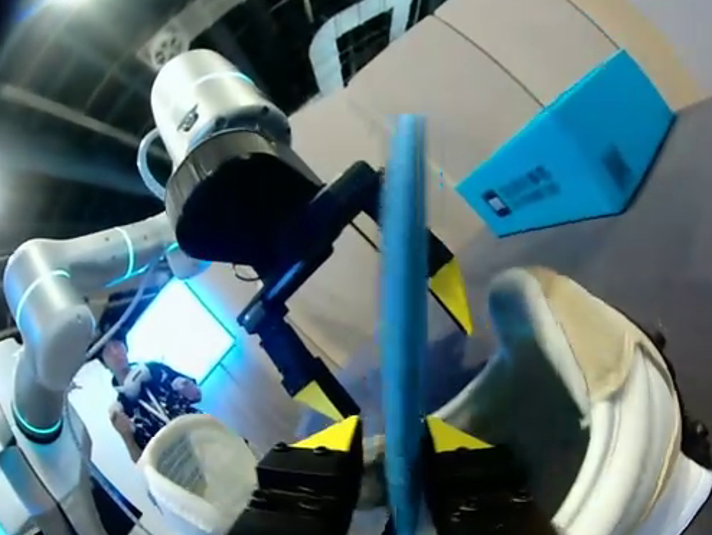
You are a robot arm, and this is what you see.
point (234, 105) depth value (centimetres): 18.3
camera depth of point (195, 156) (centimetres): 12.1
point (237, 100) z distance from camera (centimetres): 18.8
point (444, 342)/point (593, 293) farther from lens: point (444, 342)
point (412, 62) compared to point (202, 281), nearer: point (412, 62)
